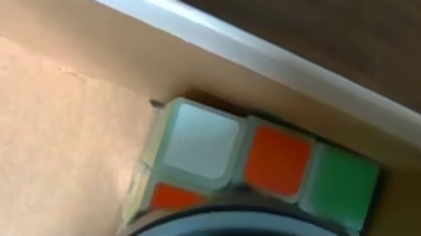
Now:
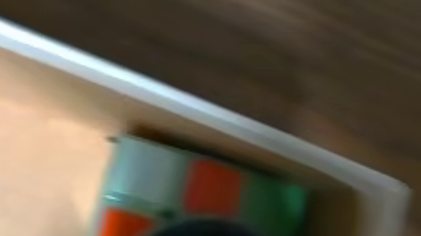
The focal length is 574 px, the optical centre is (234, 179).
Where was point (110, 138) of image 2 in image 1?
[154, 101]
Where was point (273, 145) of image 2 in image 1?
[367, 109]
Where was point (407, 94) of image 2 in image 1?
out of view
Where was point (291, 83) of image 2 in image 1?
[352, 49]
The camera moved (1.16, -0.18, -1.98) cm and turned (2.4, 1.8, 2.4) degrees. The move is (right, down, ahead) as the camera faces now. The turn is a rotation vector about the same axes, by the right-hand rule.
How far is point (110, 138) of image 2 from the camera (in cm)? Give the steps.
Match in image 1: (154, 101)
Lens distortion: small
With the camera's turn undone = (154, 101) rotated by (-2.4, -1.8, -2.4) degrees = (133, 129)
Disparity in x = 133 − 110 = 23 px
Pixels from centre = 133 − 234 = -101 px
Depth = (focal length × move right − pixels from centre × move ahead) ÷ disparity = (574 × 1.16 − (-101) × (-1.98)) ÷ 23 = (665.84 − 199.98) ÷ 23 = 465.86 ÷ 23 = 20.3 cm
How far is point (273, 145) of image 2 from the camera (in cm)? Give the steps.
Match in image 1: (367, 109)
Lens distortion: small
With the camera's turn undone = (367, 109) rotated by (-2.4, -1.8, -2.4) degrees = (345, 129)
Disparity in x = 345 − 273 = 72 px
Pixels from centre = 345 − 234 = 111 px
Depth = (focal length × move right − pixels from centre × move ahead) ÷ disparity = (574 × 1.16 − 111 × (-1.98)) ÷ 72 = (665.84 − (-219.78)) ÷ 72 = 885.62 ÷ 72 = 12.3 cm
